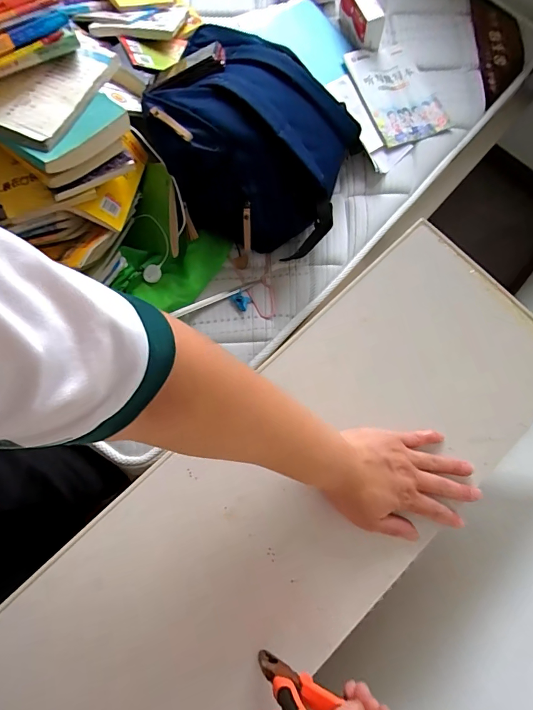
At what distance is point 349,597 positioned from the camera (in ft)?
1.27

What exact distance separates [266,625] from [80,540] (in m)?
0.21

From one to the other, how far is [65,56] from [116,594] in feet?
2.57

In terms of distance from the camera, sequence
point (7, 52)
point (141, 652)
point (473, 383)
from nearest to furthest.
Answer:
point (141, 652) → point (473, 383) → point (7, 52)

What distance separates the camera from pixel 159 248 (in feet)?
2.58

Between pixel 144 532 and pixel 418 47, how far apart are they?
1257 mm

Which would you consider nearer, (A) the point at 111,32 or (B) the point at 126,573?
(B) the point at 126,573

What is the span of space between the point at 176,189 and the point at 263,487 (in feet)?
1.89

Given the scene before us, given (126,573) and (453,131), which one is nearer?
(126,573)

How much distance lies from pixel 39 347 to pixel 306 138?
0.74 meters

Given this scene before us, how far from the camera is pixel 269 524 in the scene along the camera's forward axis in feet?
1.31

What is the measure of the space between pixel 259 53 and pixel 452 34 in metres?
0.60

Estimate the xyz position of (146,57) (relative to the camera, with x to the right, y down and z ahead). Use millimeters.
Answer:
(-255, -634, 817)

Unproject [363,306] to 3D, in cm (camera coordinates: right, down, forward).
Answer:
(11.8, -5.9, 46.8)

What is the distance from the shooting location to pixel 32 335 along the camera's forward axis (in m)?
0.15

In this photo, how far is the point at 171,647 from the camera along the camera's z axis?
386mm

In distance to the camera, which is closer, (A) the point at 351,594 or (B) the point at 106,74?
(A) the point at 351,594

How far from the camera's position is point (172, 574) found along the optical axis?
39.6 centimetres

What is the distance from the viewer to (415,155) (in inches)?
35.83

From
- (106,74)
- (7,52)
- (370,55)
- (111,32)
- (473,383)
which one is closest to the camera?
(473,383)

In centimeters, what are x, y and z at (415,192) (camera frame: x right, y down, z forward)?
(35.3, -38.4, 90.8)

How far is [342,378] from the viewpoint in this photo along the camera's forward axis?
45.5 cm

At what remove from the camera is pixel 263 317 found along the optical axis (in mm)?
804
